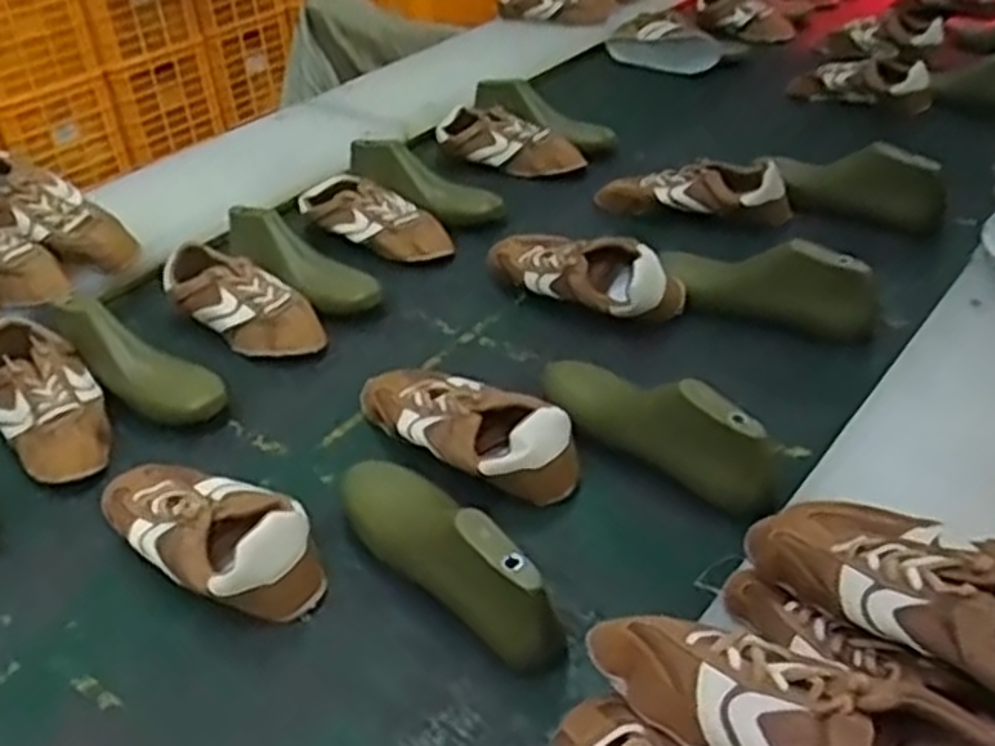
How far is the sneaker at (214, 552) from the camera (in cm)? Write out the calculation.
Edges: (101, 501), (326, 575)
True size across the line of sight ≈ 20.0 cm
Size in pixels = √((326 − 101)² + (575 − 501)²) = 237 px
Focal length ≈ 950 px
Depth = focal length × true size ÷ size in pixels = 950 × 20.0 ÷ 237 = 80.2 cm
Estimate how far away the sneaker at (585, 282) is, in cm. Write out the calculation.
Edges: (490, 271), (683, 283)
True size across the line of sight ≈ 22.5 cm
Size in pixels = √((683 − 490)² + (283 − 271)²) = 193 px
Depth = focal length × true size ÷ size in pixels = 950 × 22.5 ÷ 193 = 110.8 cm
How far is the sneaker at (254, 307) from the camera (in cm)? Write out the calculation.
Edges: (173, 251), (322, 350)
True size across the line of sight ≈ 20.7 cm
Size in pixels = √((322 − 173)² + (350 − 251)²) = 179 px
Depth = focal length × true size ÷ size in pixels = 950 × 20.7 ÷ 179 = 109.9 cm
